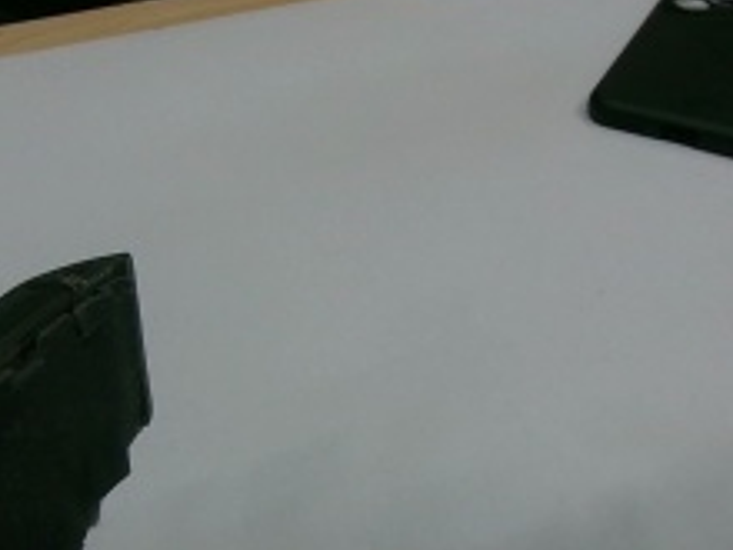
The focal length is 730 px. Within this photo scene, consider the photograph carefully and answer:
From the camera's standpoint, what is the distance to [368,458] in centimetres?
18.2

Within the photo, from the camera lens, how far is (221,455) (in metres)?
0.186

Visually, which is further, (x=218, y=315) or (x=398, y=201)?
(x=398, y=201)

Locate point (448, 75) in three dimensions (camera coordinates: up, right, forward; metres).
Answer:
(0.092, 0.038, 0.329)

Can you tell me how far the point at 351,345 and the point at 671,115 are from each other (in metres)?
0.161

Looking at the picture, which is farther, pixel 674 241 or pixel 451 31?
pixel 451 31

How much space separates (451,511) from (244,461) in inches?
2.08

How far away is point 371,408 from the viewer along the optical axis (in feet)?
0.634

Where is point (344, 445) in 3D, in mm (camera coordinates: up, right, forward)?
(-43, -5, 185)

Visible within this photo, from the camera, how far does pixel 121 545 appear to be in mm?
170

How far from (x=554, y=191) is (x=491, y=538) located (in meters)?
0.137

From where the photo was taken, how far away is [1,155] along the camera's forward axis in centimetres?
30.0

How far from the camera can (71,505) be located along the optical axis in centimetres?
7.9

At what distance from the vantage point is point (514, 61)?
0.334 meters

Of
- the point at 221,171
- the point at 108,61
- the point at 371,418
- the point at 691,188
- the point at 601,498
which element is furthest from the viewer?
the point at 108,61

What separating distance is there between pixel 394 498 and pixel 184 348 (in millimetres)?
78

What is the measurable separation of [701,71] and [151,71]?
24.9 centimetres

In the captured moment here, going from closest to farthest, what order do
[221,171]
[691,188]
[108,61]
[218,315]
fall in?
[218,315] < [691,188] < [221,171] < [108,61]

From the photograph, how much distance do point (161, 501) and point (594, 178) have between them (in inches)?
7.14

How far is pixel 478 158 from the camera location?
0.277 m

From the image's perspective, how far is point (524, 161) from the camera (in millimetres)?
274

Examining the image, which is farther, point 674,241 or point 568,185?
point 568,185

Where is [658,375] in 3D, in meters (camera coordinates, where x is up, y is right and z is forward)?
(-0.028, 0.080, 0.193)
